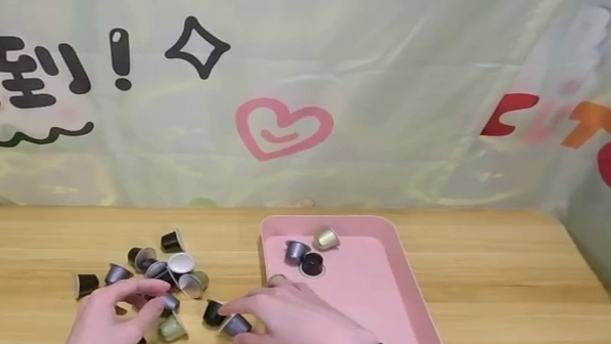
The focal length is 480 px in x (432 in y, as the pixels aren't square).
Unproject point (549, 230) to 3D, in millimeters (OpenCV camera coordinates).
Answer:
(358, 97, 785)

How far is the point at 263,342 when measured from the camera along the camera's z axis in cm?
44.4

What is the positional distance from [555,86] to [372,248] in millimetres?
319

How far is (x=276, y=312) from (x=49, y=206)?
18.61 inches

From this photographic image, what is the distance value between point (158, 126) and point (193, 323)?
27.7 centimetres

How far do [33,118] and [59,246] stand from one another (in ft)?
0.68

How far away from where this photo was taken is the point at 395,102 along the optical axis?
24.51 inches

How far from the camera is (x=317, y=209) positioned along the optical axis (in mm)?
776

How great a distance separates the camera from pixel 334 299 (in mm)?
619

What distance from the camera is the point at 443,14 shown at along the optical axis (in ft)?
1.76

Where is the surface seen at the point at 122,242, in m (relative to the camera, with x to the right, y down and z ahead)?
(-0.265, 0.113, 0.663)

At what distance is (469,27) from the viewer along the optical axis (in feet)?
1.82

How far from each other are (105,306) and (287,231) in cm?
32.9

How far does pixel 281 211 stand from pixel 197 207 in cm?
13.4

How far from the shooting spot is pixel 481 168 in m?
0.74

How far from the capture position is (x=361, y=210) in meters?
0.79

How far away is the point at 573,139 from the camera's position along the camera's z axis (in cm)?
71.5

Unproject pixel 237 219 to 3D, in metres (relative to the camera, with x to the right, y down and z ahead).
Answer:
(-0.104, 0.081, 0.728)
